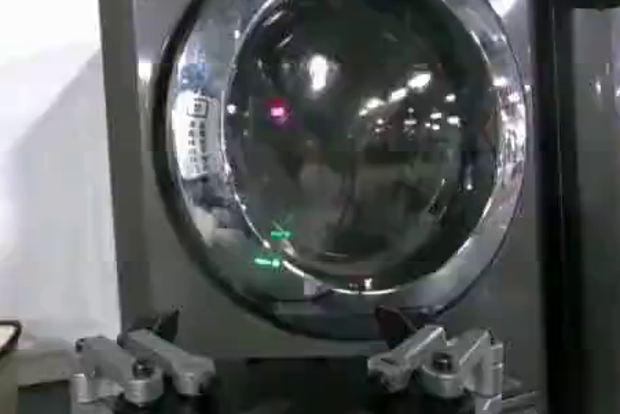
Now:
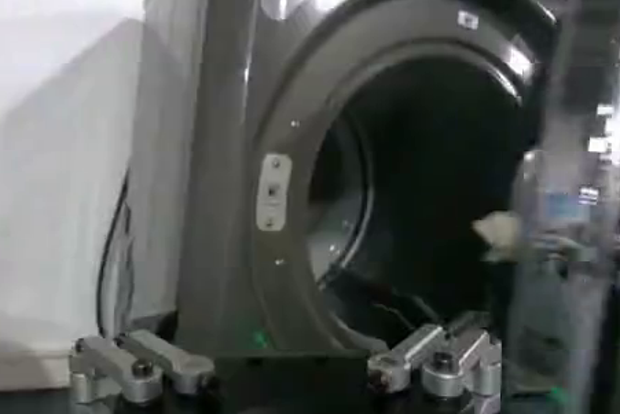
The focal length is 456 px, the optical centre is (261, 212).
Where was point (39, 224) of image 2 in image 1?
[60, 234]
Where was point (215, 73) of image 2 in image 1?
[112, 54]
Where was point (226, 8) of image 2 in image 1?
[110, 0]
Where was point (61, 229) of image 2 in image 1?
[79, 235]
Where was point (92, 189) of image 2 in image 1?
[101, 196]
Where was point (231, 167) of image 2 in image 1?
[139, 127]
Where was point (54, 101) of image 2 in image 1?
[54, 125]
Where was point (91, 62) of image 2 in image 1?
[80, 86]
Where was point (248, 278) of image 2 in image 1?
[171, 217]
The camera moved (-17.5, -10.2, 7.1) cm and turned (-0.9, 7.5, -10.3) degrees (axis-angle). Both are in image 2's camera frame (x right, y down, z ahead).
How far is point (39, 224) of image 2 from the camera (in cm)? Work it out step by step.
Same point in image 1: (60, 234)
Lens distortion: small
Without the rotation = (60, 234) rotated by (0.9, -7.5, 10.3) degrees = (-16, 184)
Parallax in x = -16 - 39 = -55 px
Pixels from centre = -16 - 261 = -277 px
Depth = (focal length * move right - pixels from centre * move ahead) / parallax = (456 * (-17.5) - (-277) * 7.1) / (-55) = (-7980 - (-1966.7)) / (-55) = -6013.3 / (-55) = 109.3 cm
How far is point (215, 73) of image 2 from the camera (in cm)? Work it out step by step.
Same point in image 1: (112, 54)
Lens distortion: small
Without the rotation = (112, 54) rotated by (0.9, -7.5, 10.3) degrees = (76, 7)
Parallax in x = 76 - 215 = -139 px
Pixels from centre = 76 - 261 = -185 px
Depth = (focal length * move right - pixels from centre * move ahead) / parallax = (456 * (-17.5) - (-185) * 7.1) / (-139) = (-7980 - (-1313.5)) / (-139) = -6666.5 / (-139) = 48.0 cm
